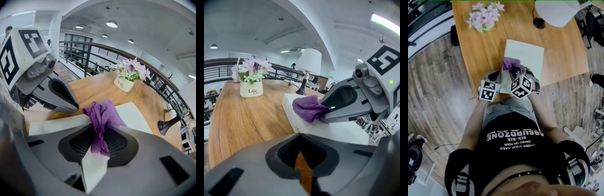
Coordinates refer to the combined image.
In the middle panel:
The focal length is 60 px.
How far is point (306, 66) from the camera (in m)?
0.373
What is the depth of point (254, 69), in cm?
20.9
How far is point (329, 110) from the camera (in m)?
0.119
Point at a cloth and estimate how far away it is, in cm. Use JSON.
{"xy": [309, 107], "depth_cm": 12.0}
